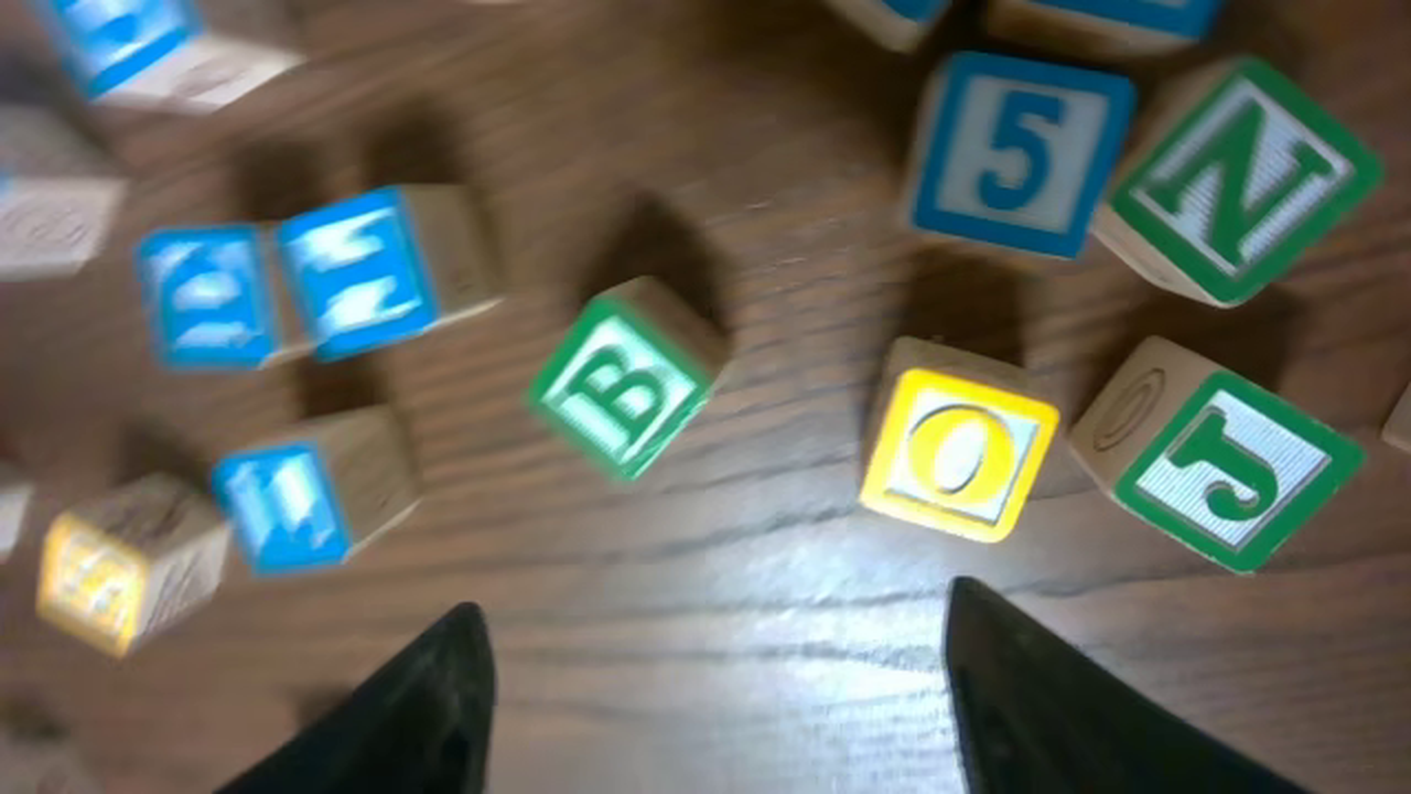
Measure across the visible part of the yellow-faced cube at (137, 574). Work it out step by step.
True span ≈ 4.1 cm
Edge pixels: (90, 503), (171, 624)
Span in pixels = √((171 - 90)² + (624 - 503)²) = 146 px
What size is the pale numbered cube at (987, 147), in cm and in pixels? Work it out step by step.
True span ≈ 3.2 cm
Edge pixels: (918, 135), (1109, 170)
Span in pixels = √((1109 - 918)² + (170 - 135)²) = 194 px
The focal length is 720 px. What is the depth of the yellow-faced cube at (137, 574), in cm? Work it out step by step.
Distance from the camera = focal length · true span / span in pixels = 720 · 4.1 / 146 = 20.2 cm
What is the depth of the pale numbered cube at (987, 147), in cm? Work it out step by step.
Distance from the camera = focal length · true span / span in pixels = 720 · 3.2 / 194 = 11.9 cm
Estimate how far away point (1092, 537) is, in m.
0.165
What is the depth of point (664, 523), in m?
0.188
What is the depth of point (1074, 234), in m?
0.121
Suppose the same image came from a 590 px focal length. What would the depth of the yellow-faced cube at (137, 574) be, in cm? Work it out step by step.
Distance from the camera = focal length · true span / span in pixels = 590 · 4.1 / 146 = 16.6 cm
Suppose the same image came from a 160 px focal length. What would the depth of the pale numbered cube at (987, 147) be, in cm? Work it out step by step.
Distance from the camera = focal length · true span / span in pixels = 160 · 3.2 / 194 = 2.6 cm
